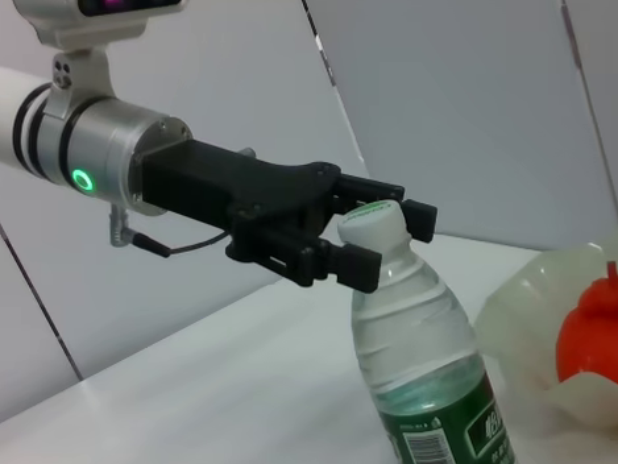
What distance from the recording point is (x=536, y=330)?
52.9 cm

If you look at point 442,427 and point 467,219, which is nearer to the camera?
point 442,427

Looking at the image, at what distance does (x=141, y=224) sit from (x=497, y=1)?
46.1 cm

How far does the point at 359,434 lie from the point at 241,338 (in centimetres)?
29.0

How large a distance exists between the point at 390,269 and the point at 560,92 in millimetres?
329

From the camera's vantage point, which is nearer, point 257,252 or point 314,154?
point 257,252

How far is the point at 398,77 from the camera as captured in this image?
0.829 metres

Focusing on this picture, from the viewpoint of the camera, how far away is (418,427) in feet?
1.238

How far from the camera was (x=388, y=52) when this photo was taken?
2.705 feet

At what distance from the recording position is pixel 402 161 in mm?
899

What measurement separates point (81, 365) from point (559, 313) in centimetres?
56.1

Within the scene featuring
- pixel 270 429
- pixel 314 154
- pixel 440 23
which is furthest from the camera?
pixel 314 154

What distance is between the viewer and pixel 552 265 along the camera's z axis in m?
0.559

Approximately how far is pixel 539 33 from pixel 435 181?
0.851 feet

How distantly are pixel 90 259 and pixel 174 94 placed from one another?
203 millimetres

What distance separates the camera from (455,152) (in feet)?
2.617

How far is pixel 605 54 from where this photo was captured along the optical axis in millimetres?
571

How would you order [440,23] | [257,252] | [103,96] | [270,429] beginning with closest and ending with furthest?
[257,252] < [103,96] < [270,429] < [440,23]

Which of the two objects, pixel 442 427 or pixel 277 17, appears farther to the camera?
pixel 277 17

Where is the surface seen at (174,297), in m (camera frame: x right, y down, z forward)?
(-0.155, 0.075, 0.926)

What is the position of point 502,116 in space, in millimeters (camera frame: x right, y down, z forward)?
(172, -102, 706)

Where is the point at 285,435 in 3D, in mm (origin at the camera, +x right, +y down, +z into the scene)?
(-18, 151, 590)

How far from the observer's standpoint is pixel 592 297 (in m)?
0.460
